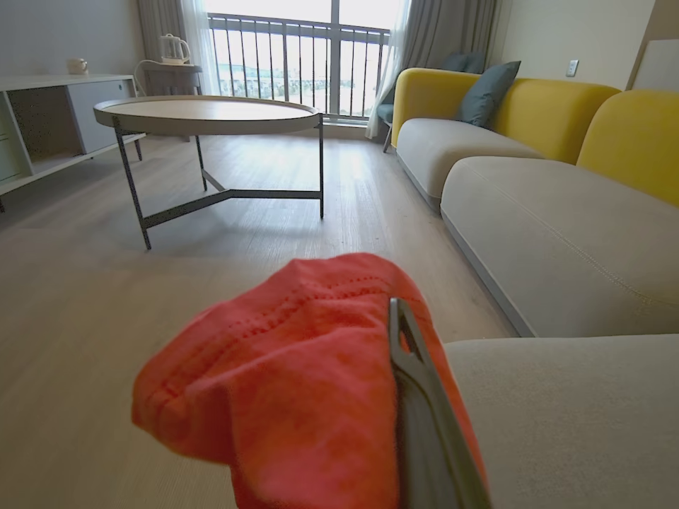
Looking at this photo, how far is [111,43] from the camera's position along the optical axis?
2611 millimetres

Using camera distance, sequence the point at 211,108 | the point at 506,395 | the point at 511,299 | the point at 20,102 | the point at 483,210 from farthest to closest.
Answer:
the point at 20,102 → the point at 211,108 → the point at 483,210 → the point at 511,299 → the point at 506,395

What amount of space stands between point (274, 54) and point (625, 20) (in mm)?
2836

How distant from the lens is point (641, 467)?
24.5 cm

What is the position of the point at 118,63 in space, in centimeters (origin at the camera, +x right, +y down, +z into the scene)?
(-160.8, -139.9, 270.2)

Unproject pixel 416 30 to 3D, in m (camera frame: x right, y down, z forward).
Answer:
(0.682, -1.990, 3.032)

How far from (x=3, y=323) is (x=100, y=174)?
140.9cm

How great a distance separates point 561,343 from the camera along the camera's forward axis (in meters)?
0.403

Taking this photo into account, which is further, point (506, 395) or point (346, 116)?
point (346, 116)

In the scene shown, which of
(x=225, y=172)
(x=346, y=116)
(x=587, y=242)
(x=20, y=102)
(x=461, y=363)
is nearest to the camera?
(x=461, y=363)

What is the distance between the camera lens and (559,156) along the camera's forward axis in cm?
152.5

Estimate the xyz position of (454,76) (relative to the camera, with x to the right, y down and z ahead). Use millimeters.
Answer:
(827, -1287, 2456)

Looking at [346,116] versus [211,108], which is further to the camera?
[346,116]

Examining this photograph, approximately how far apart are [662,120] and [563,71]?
1251 millimetres

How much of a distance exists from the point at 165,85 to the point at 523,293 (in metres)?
3.131

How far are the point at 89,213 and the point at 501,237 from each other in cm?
169.5

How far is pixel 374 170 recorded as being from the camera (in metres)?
2.434

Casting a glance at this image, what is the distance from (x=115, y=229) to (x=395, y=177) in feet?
5.136

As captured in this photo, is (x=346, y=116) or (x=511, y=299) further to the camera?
(x=346, y=116)

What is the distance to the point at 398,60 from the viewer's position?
10.356 feet

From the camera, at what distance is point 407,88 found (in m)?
2.530

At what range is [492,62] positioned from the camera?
3.032 metres

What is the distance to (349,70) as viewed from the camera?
345.9cm
